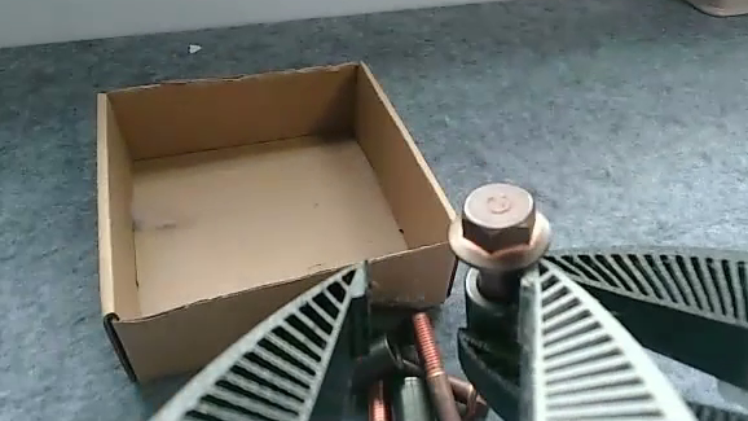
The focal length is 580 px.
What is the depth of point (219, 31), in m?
0.446
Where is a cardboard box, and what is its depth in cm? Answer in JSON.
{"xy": [246, 187], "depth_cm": 33.1}
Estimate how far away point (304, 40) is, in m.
0.448
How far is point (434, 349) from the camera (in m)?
0.251
